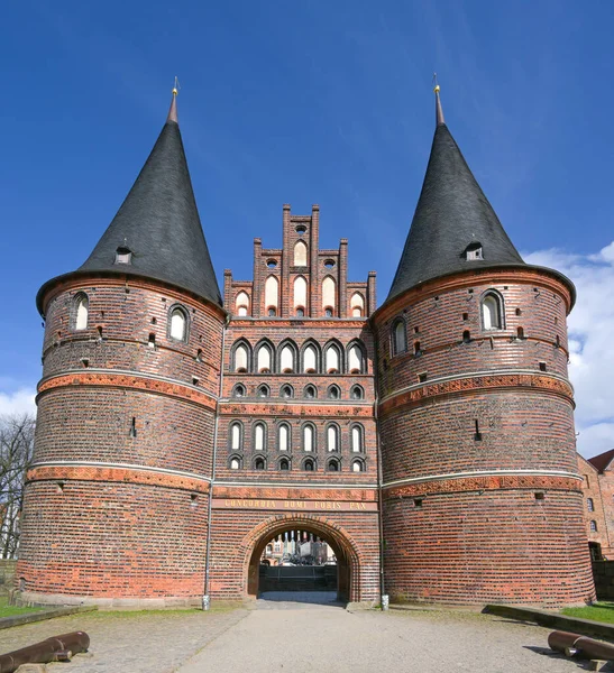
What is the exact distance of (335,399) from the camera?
69.4 feet

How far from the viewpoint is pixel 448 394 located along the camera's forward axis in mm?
18062

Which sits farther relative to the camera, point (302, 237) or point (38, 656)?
point (302, 237)

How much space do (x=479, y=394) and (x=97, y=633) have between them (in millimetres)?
10889

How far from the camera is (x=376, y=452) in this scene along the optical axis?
20.4 m

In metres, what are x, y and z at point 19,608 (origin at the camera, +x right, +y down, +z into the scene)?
(-7.12, 6.74, 16.14)

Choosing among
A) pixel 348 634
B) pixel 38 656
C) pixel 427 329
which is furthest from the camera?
pixel 427 329

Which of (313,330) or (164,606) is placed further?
(313,330)

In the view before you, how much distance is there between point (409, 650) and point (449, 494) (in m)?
6.84

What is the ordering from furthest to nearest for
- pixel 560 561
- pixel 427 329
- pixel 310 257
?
1. pixel 310 257
2. pixel 427 329
3. pixel 560 561

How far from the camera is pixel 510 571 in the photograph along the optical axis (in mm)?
16062

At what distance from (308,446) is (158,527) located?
17.7 feet

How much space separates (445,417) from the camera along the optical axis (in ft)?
59.2

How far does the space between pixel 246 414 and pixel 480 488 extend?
7.72 metres

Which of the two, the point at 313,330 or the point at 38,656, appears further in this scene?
the point at 313,330

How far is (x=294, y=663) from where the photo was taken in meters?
9.79

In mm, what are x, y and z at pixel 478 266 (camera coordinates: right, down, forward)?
(4842, -1978, 18375)

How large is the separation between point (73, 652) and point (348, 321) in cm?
1422

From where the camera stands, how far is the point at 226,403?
2091cm

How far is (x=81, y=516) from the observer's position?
16844 millimetres

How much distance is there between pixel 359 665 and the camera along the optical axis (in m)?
9.59

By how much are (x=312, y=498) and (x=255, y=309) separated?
6.61 m

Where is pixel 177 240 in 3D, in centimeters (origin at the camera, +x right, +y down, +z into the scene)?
(-426, -317, 2152)
